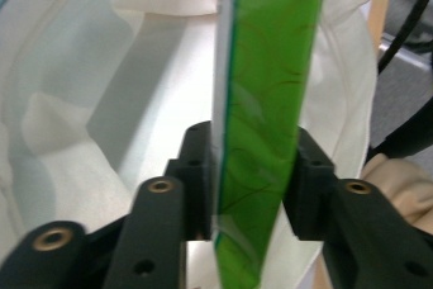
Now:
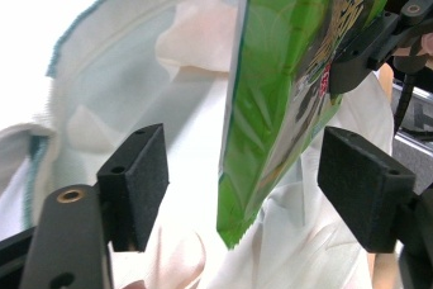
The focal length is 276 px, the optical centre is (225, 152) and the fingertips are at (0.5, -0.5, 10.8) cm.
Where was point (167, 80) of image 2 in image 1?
[131, 34]
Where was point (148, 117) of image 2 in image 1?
[117, 81]
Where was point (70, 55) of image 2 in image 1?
out of view
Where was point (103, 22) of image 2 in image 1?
[27, 5]
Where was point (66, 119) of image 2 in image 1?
[18, 120]
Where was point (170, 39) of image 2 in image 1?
out of view
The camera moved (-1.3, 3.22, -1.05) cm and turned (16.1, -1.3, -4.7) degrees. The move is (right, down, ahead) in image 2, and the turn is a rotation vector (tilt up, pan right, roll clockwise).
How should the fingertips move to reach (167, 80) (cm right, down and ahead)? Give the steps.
In image 1: (131, 34)
Lens distortion: small
Without the rotation = (131, 34) rotated by (-16.1, 1.3, 4.7) degrees = (151, 112)
Shift in y = 112 − 80 = 32 px
Pixels from centre = 112 − 152 = -40 px
Depth = (focal length × move down − pixels from centre × move ahead) / shift = (276 × 3.22 − (-40) × (-1.05)) / 32 = (888.72 − 42) / 32 = 846.72 / 32 = 26.5 cm
Right of the camera = (x − centre x) × depth / focal length = (167 − 225) × 26.5 / 276 = -5.6 cm
Down from the camera = (y − centre y) × depth / focal length = (80 − 152) × 26.5 / 276 = -6.9 cm
From the fingertips = (right, down, depth) − fingertips = (-5.6, -6.9, 26.5) − (0.5, -0.5, 10.8) = (-6.1, -6.4, 15.7) cm
Would the fingertips close on that exact spot? no
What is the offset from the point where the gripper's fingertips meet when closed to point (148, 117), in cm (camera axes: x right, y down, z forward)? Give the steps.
In image 1: (117, 81)
Lens distortion: small
Without the rotation = (117, 81) rotated by (-16.1, 1.3, 4.7) degrees = (131, 152)
Shift in y = 152 − 117 = 35 px
Pixels from centre = 152 − 152 = 0 px
Depth = (focal length × move down − pixels from centre × move ahead) / shift = (276 × 3.22 − 0 × (-1.05)) / 35 = (888.72 − 0) / 35 = 888.72 / 35 = 25.4 cm
Right of the camera = (x − centre x) × depth / focal length = (148 − 225) × 25.4 / 276 = -7.1 cm
Down from the camera = (y − centre y) × depth / focal length = (117 − 152) × 25.4 / 276 = -3.2 cm
From the fingertips = (right, down, depth) − fingertips = (-7.1, -3.2, 25.4) − (0.5, -0.5, 10.8) = (-7.6, -2.7, 14.6) cm
Would the fingertips close on that exact spot? no
